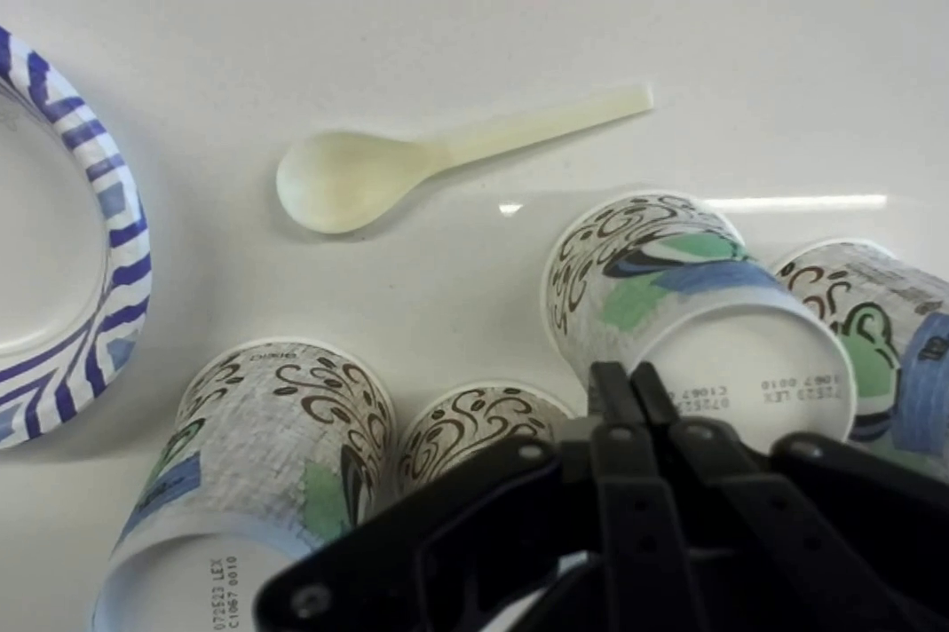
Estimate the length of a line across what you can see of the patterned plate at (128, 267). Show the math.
Actual span ≈ 12.3 cm
Edges: (44, 59), (44, 434)
Span in the image = 434 - 59 = 375 px
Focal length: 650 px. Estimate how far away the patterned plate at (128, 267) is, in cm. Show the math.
Distance = focal length * actual span / span in the image = 650 * 12.3 / 375 = 21.3 cm
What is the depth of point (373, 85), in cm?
24.2
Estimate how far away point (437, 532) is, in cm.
9.7
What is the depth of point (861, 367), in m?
0.228
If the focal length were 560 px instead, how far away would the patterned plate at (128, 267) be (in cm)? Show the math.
Distance = focal length * actual span / span in the image = 560 * 12.3 / 375 = 18.4 cm
